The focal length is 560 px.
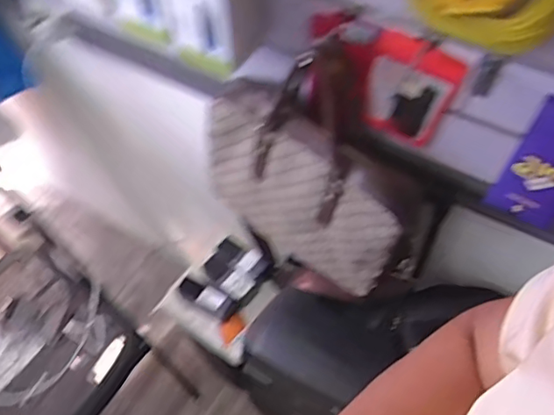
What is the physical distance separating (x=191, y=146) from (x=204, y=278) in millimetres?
293

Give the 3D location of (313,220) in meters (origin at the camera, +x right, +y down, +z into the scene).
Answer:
(0.054, 0.021, 0.850)

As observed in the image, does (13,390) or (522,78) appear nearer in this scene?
(522,78)

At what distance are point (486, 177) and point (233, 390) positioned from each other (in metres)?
0.914

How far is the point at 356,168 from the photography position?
74.9cm

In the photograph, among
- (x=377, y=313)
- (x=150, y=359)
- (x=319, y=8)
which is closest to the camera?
(x=319, y=8)

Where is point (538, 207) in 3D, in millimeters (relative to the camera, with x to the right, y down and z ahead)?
(313, 2, 696)

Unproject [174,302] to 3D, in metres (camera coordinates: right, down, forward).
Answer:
(-0.227, 0.209, 1.208)

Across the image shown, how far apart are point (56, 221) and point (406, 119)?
4.139 feet

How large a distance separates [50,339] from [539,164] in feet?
3.073

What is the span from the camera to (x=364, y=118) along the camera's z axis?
0.775m

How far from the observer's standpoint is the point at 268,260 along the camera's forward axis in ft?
4.059

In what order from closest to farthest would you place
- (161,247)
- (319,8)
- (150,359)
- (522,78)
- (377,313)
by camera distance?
(522,78) → (319,8) → (377,313) → (150,359) → (161,247)

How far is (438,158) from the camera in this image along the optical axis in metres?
0.783

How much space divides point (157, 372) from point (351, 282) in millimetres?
703

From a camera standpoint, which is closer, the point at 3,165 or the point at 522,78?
the point at 522,78

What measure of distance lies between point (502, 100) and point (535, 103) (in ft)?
0.112

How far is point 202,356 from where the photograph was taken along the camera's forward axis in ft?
4.706

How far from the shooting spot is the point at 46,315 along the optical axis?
1.130 m

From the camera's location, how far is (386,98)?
2.429ft

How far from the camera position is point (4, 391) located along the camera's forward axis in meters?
1.025

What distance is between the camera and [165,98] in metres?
1.068

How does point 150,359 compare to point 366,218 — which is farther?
point 150,359
